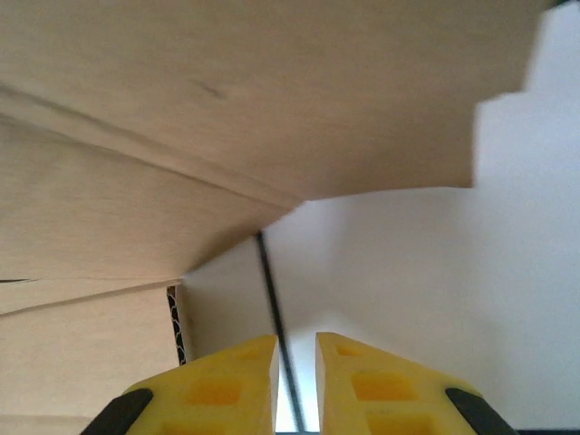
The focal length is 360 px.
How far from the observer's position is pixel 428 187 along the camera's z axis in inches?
3.81

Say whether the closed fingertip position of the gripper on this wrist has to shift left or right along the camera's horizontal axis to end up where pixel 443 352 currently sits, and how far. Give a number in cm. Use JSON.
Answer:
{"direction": "right", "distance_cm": 3.8}

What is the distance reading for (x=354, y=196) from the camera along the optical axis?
0.346 ft

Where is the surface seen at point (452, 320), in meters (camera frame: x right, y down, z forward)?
(0.042, 0.026, 0.093)

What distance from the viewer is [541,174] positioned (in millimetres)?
85

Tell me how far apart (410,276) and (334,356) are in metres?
0.035

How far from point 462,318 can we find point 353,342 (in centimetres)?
3.1

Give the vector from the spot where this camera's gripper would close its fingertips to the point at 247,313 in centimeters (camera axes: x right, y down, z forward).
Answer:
(-1.6, -0.4, 2.7)

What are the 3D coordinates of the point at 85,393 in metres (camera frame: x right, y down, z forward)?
(-0.089, 0.075, 0.155)

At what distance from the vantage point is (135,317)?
0.141m

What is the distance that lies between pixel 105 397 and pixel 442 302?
140 millimetres

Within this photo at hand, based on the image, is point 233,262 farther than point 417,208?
Yes

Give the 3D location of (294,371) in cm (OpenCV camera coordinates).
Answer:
(0.1, 4.7, 11.2)

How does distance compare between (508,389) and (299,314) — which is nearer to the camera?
(508,389)

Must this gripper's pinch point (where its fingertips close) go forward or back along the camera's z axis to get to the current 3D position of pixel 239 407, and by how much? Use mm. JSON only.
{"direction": "back", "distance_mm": 34}

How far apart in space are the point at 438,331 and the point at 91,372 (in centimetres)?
14.2

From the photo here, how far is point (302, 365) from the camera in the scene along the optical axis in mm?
111

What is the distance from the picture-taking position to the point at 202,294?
0.129 metres

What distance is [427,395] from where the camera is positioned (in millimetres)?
61

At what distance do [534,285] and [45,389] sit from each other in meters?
0.202

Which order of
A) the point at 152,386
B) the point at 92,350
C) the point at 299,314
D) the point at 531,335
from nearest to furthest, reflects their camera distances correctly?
the point at 152,386 → the point at 531,335 → the point at 299,314 → the point at 92,350

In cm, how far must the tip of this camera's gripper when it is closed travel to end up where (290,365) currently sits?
2.3

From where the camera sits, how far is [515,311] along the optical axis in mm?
87

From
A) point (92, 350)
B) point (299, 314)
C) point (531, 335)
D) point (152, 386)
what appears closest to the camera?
point (152, 386)

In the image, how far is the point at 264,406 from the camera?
6.1 cm

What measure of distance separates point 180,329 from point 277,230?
5.3 centimetres

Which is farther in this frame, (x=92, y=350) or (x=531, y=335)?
(x=92, y=350)
